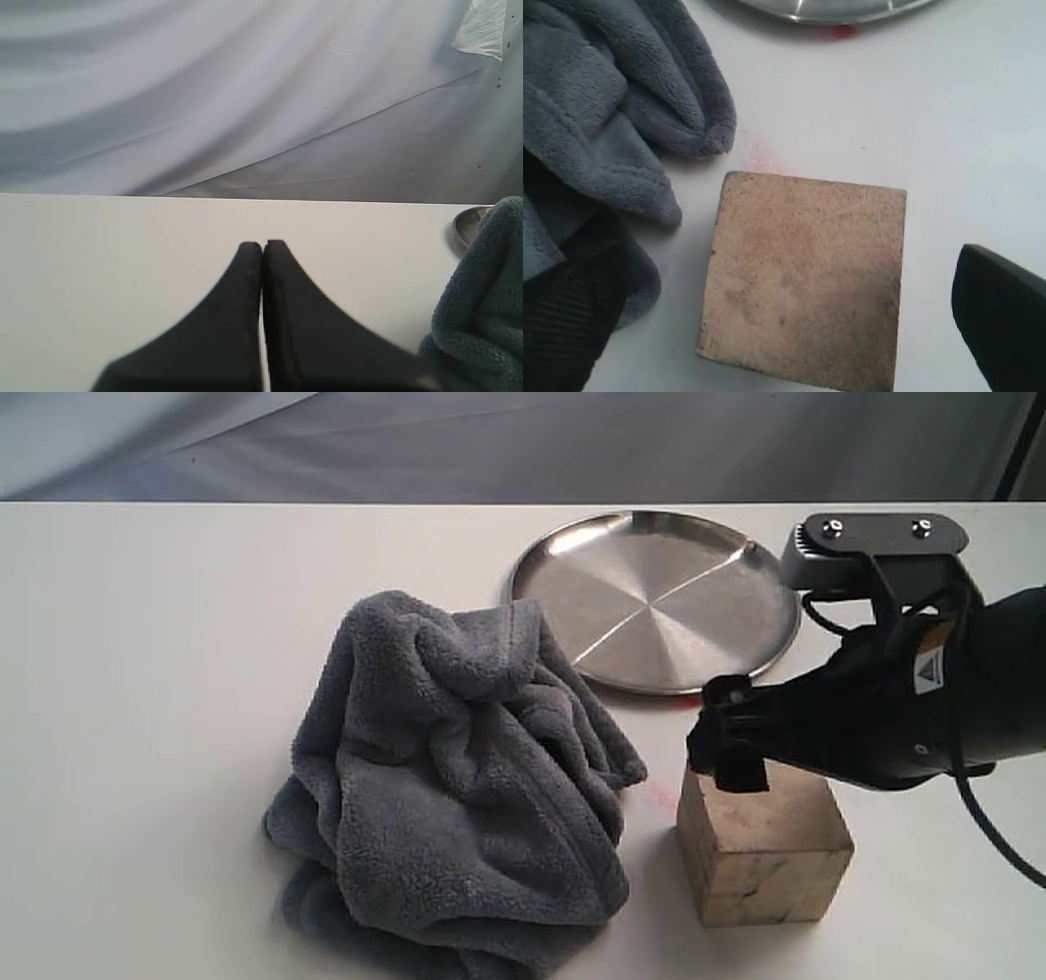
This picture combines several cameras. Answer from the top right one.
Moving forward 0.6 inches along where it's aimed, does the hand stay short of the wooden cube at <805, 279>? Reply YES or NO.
YES
